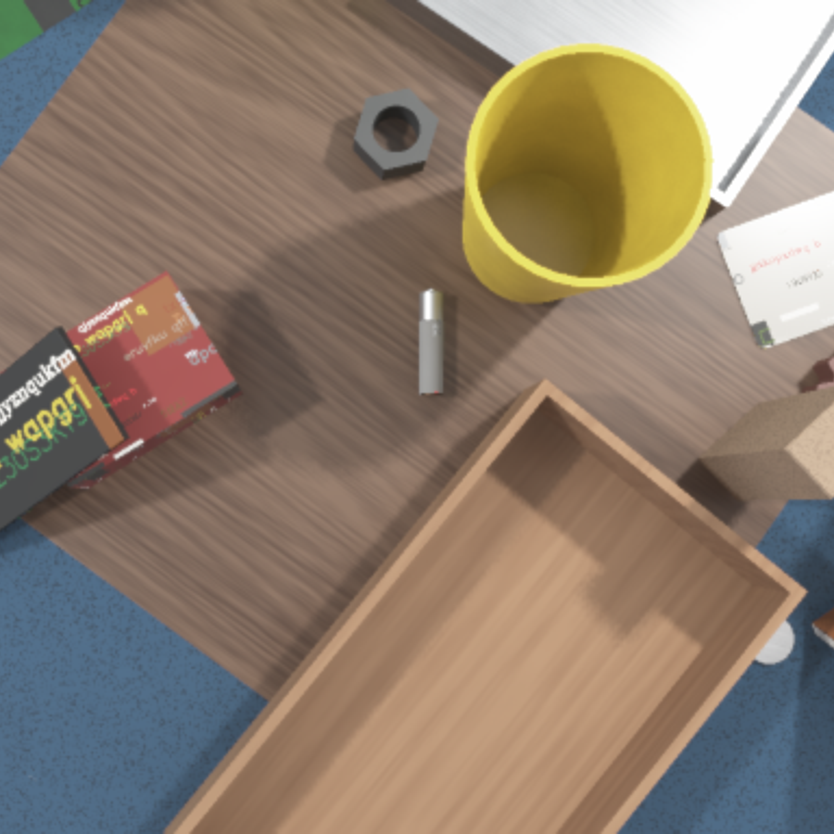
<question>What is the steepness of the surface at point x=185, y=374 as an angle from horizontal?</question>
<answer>0°</answer>
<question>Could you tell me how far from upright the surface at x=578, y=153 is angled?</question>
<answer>7°</answer>
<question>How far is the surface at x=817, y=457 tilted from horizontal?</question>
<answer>0°</answer>
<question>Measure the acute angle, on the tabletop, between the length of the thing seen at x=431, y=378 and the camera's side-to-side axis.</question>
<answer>90°</answer>
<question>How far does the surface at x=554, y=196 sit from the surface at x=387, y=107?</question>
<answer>3 inches</answer>
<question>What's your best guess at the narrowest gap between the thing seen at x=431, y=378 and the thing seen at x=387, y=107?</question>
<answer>2 inches</answer>
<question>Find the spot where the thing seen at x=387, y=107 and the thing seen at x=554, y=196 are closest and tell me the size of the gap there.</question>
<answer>1 inch</answer>
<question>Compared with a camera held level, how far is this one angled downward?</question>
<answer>83°</answer>
